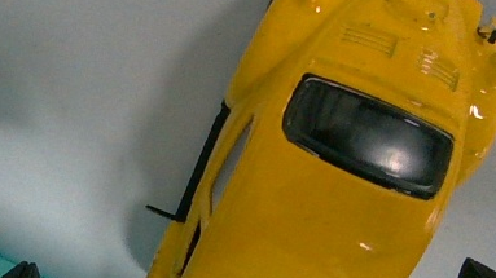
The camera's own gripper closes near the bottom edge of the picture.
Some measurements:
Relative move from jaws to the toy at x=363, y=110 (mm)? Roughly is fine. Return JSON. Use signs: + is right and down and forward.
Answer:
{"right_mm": 18, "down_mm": -35, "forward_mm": -3}
